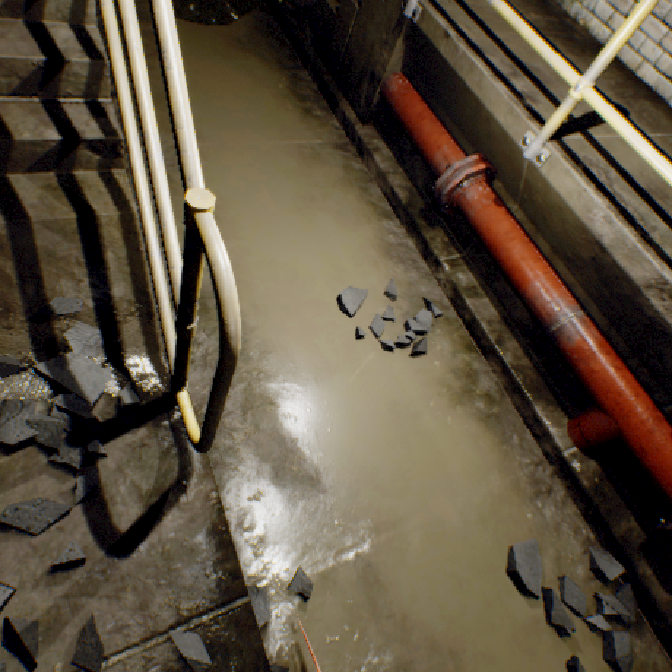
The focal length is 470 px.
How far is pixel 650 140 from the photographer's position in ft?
8.50

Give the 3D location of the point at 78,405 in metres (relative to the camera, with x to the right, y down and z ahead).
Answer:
(-0.94, 0.25, 1.67)

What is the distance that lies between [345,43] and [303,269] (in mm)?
1910

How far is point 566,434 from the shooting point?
2467mm

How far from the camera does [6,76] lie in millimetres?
1689

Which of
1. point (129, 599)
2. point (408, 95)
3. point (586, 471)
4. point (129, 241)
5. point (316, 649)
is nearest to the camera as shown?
point (129, 599)

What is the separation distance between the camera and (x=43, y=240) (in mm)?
1726

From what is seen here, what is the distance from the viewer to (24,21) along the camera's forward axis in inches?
69.5

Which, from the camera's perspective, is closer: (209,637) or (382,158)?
(209,637)

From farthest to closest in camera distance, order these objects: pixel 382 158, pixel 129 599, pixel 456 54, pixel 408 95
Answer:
pixel 382 158
pixel 408 95
pixel 456 54
pixel 129 599

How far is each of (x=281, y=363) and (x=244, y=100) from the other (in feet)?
7.07

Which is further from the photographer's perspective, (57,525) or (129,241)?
(129,241)

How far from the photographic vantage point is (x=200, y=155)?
9.43 ft

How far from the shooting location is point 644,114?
2.77 meters

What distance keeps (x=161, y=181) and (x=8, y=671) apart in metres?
1.46

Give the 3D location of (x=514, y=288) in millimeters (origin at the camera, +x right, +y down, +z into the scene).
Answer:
(953, -260, 2562)

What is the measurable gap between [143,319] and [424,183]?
2.08 meters

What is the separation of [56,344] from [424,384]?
1.73 metres

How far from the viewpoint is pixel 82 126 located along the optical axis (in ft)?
5.91

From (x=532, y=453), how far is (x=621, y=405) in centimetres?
51

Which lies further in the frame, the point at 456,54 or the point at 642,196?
the point at 456,54

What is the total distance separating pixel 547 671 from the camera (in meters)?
1.96

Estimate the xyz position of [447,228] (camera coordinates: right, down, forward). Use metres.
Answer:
(0.71, -0.70, 3.03)
